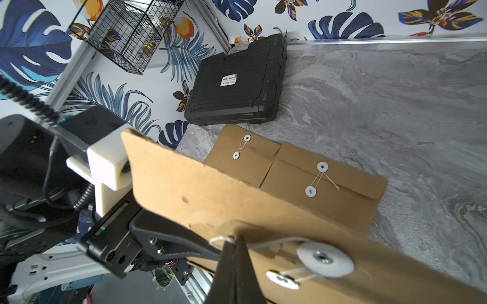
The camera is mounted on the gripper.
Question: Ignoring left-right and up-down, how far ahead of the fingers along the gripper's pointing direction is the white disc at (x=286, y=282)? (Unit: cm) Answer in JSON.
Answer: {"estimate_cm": 1.0}

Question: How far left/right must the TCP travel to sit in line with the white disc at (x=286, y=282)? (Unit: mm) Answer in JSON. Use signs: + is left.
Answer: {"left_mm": -37}

